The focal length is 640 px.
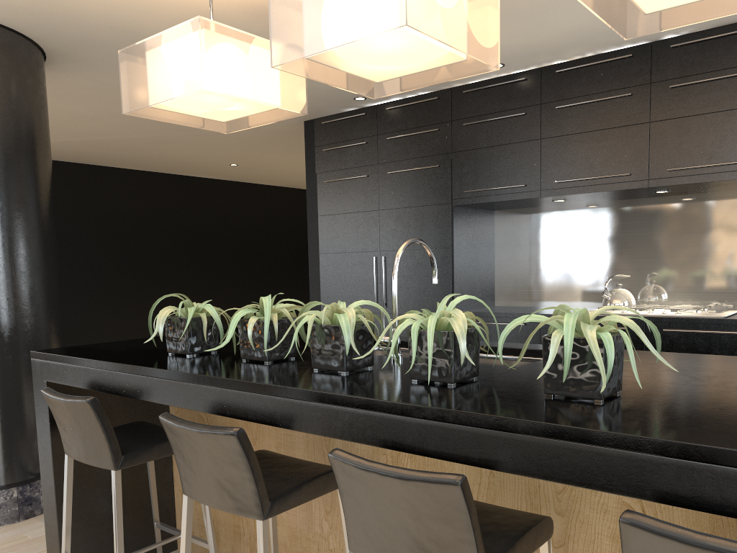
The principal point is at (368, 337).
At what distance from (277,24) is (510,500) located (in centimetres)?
168

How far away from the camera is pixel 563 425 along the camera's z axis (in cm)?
125

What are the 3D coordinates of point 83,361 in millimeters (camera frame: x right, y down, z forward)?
(-1089, 91, 2432)

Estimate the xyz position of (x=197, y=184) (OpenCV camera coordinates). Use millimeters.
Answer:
(-2428, -2168, 9025)

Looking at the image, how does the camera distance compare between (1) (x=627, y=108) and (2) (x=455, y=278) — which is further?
(2) (x=455, y=278)

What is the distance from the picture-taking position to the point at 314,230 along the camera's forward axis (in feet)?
19.2

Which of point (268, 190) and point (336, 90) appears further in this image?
point (268, 190)

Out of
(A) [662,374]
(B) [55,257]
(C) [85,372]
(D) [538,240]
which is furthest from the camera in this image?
(D) [538,240]

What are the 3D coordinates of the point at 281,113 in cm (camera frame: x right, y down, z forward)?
(-38, -99, 280)

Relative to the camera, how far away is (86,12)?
10.8ft

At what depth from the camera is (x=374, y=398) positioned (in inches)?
61.1

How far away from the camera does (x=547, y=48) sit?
4.01 m

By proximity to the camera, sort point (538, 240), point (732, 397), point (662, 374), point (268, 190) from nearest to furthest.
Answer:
point (732, 397), point (662, 374), point (538, 240), point (268, 190)

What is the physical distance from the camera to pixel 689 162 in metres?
3.85

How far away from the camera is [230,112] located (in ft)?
9.07

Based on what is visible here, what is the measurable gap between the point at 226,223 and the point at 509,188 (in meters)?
5.82

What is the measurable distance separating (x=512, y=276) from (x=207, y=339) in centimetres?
350

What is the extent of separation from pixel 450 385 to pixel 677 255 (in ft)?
11.7

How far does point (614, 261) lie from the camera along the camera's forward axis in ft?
15.9

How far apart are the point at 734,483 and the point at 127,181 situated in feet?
27.3

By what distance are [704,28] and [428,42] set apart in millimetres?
2675

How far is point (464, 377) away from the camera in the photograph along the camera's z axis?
173 centimetres

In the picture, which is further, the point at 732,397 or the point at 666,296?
the point at 666,296
